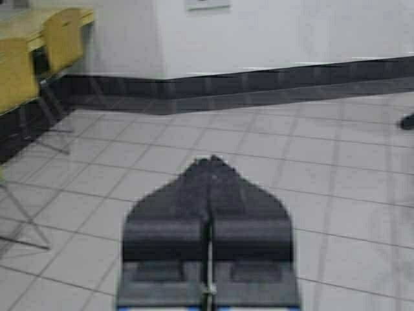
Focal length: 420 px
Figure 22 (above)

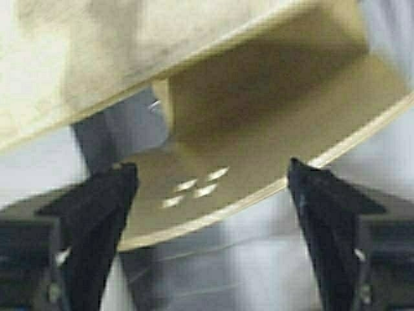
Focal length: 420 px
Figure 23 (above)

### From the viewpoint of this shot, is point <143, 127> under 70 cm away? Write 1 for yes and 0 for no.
0

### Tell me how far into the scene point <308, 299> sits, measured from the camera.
Maybe 116 cm.

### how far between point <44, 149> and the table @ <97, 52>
About 75 cm, straight-line.

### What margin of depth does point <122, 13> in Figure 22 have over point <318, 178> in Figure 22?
Approximately 67 cm.

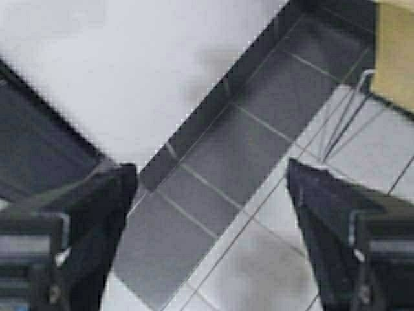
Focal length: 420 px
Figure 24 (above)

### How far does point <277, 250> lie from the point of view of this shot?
128 cm from the camera.

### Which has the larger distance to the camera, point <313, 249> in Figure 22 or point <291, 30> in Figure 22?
I'd go with point <291, 30> in Figure 22.

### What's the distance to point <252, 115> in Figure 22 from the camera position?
It's 280 cm away.

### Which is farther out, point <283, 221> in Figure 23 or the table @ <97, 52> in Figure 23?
That would be point <283, 221> in Figure 23.

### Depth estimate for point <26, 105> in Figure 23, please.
I'd say 46 cm.

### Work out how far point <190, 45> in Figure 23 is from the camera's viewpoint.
Somewhere near 38 cm.

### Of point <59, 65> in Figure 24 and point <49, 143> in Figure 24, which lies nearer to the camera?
Point <59, 65> in Figure 24, it seems.

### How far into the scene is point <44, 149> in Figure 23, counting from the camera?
107 cm, roughly.

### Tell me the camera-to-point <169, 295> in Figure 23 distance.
I'd estimate 131 cm.

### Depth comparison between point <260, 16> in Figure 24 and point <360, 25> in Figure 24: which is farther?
Point <360, 25> in Figure 24 sits farther back.

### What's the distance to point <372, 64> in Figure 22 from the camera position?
About 309 cm.

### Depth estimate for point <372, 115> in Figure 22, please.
That's 271 cm.

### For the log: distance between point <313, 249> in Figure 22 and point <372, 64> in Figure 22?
That's roughly 186 cm.

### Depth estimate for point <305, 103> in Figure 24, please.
Around 145 cm.

